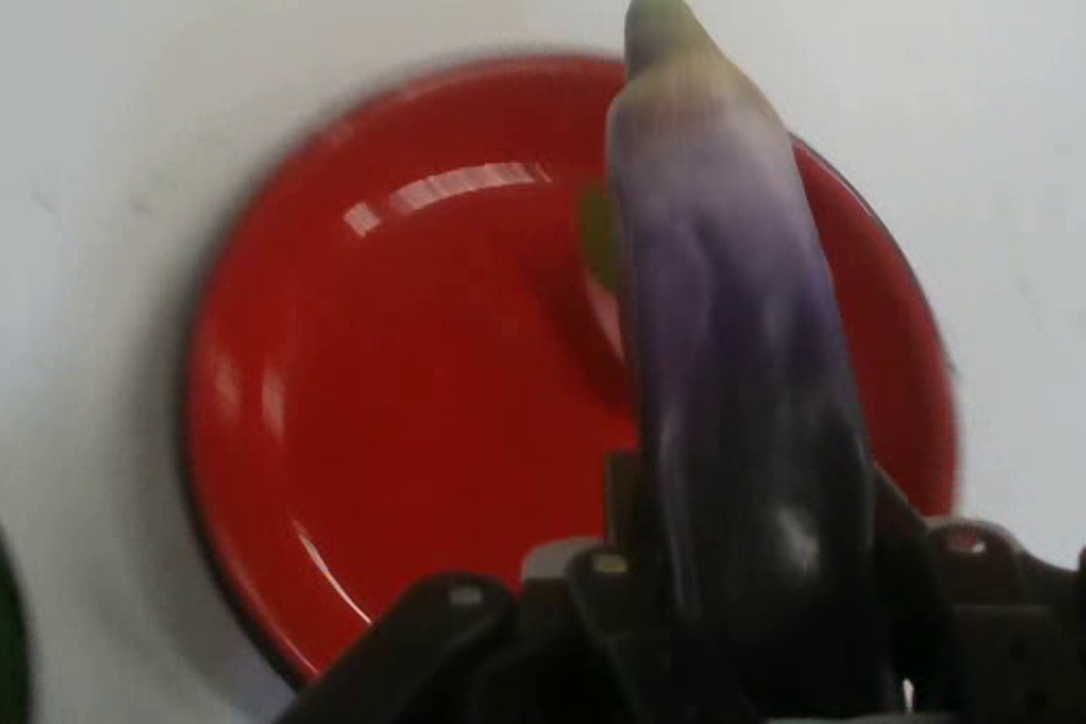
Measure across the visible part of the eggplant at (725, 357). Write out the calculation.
Physical size ≈ 2.5 cm
Opposite edges: (635, 376), (843, 334)
Size in the image = √((843 − 635)² + (376 − 334)²) = 212 px
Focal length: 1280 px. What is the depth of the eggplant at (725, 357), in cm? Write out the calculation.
Distance from the camera = focal length × physical size ÷ size in the image = 1280 × 2.5 ÷ 212 = 15.1 cm
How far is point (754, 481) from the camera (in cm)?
14.3
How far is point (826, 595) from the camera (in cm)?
14.0
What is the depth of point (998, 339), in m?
0.47
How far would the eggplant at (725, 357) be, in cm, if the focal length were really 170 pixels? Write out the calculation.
Distance from the camera = focal length × physical size ÷ size in the image = 170 × 2.5 ÷ 212 = 2.0 cm
